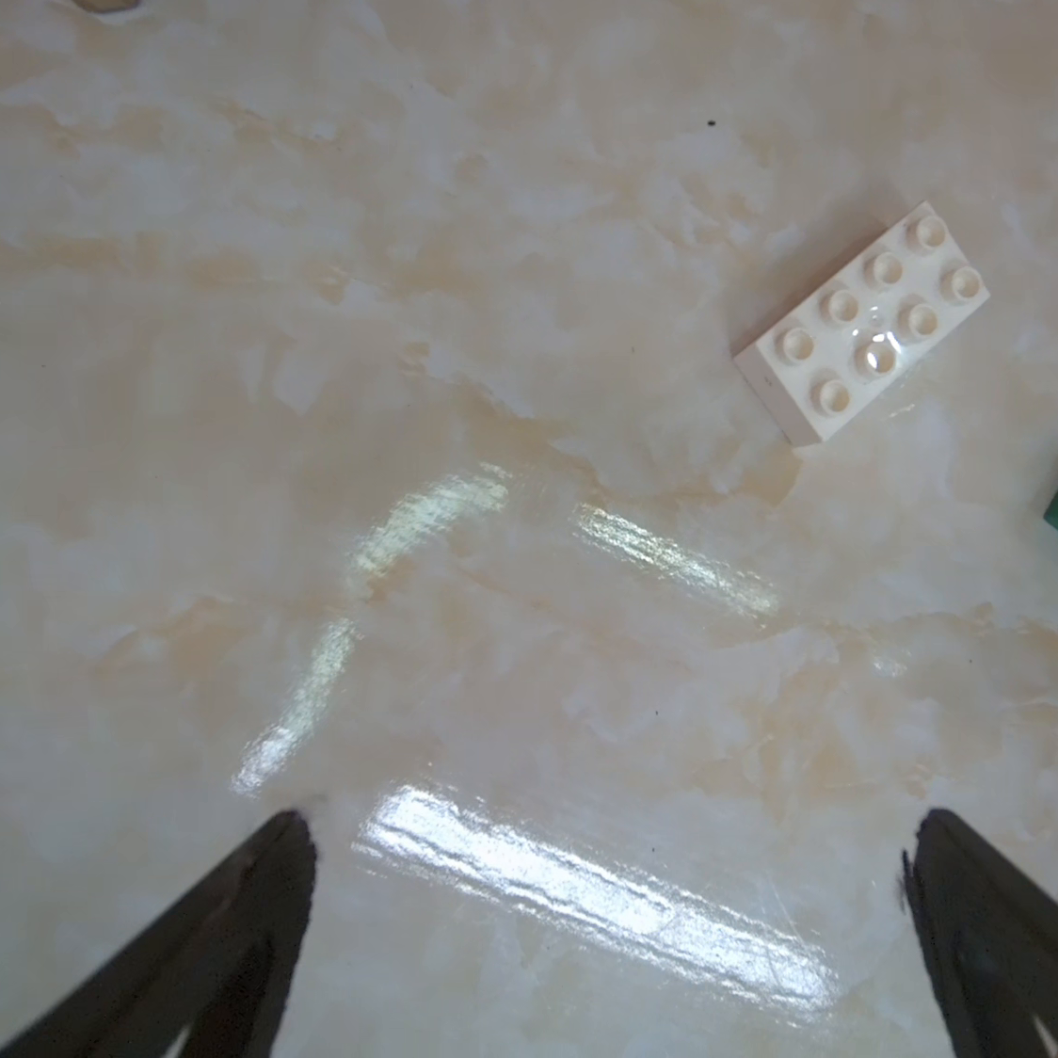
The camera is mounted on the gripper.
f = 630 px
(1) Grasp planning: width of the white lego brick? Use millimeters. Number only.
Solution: 31
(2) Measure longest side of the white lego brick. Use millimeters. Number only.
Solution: 67
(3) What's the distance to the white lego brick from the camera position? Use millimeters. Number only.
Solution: 171
